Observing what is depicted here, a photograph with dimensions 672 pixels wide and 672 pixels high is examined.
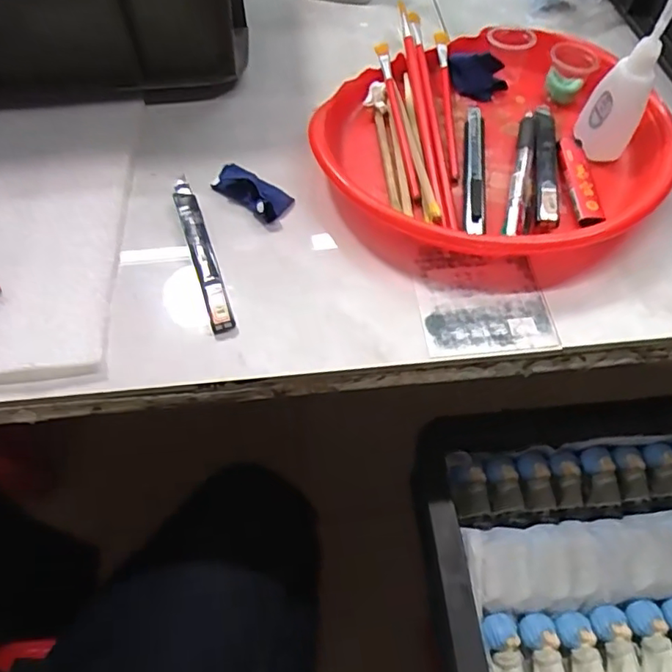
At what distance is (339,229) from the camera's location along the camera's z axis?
0.41 m

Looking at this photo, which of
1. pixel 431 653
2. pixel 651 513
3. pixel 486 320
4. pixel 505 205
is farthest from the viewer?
pixel 431 653

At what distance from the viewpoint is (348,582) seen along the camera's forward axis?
38.76 inches

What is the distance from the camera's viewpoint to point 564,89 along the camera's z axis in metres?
0.45

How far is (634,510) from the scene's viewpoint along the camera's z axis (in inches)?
18.45

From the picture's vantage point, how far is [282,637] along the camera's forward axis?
1.619ft

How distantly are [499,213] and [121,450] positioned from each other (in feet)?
2.51

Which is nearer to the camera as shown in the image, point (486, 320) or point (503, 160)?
point (486, 320)

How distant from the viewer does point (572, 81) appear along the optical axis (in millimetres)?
452

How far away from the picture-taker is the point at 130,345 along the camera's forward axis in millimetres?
351

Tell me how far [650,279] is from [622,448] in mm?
199

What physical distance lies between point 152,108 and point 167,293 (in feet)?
0.68

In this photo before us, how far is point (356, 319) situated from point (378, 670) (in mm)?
786

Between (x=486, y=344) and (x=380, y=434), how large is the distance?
0.61m

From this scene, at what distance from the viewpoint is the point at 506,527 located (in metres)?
0.47

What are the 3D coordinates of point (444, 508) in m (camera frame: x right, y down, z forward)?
(0.083, 0.132, 0.432)

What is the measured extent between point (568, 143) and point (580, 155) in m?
0.01

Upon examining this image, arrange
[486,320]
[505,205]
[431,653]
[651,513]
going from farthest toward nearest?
1. [431,653]
2. [651,513]
3. [505,205]
4. [486,320]

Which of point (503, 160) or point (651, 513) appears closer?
point (503, 160)

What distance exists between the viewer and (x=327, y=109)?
0.45 metres

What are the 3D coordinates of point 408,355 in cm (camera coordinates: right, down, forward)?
(4.3, 1.2, 33.7)

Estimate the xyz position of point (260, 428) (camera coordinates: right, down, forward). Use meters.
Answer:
(-0.127, 0.157, 0.951)

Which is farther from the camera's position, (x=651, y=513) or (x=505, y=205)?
(x=651, y=513)
